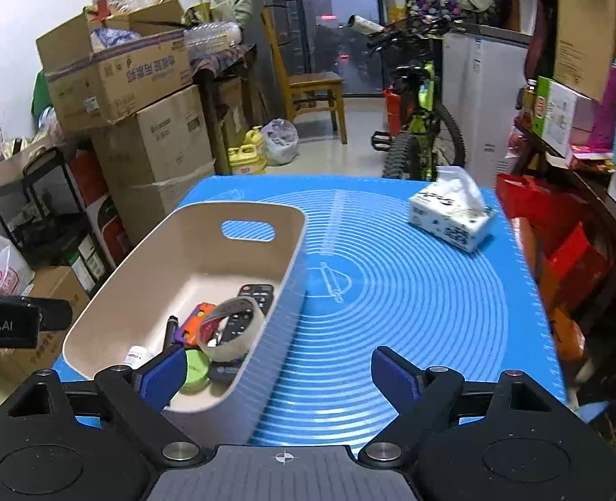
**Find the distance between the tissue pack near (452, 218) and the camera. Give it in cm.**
51.4 cm.

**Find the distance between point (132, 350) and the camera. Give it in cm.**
36.0 cm.

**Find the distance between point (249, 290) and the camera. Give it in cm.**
46.5 cm.

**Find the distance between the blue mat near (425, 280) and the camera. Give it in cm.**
48.0 cm.

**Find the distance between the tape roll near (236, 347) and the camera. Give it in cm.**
35.1 cm.

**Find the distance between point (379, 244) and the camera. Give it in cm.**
55.5 cm.

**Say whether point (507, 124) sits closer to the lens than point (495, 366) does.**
No.

